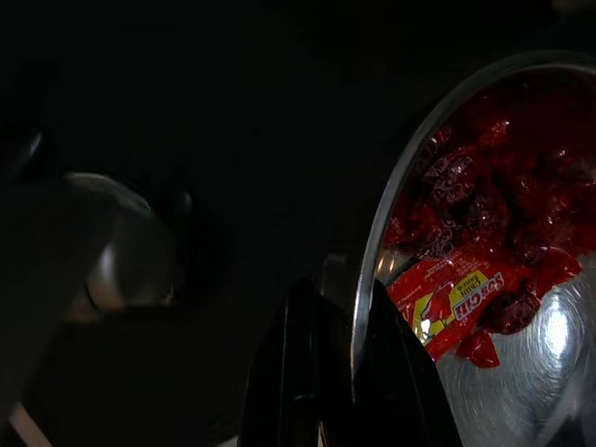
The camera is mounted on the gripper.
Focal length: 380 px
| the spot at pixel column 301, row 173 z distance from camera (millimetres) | 575 |
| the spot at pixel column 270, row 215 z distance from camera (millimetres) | 579 |
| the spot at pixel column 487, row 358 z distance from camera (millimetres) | 167 |
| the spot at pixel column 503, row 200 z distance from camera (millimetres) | 152 |
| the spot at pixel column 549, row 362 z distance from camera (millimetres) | 176 |
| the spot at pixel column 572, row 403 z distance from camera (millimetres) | 180 |
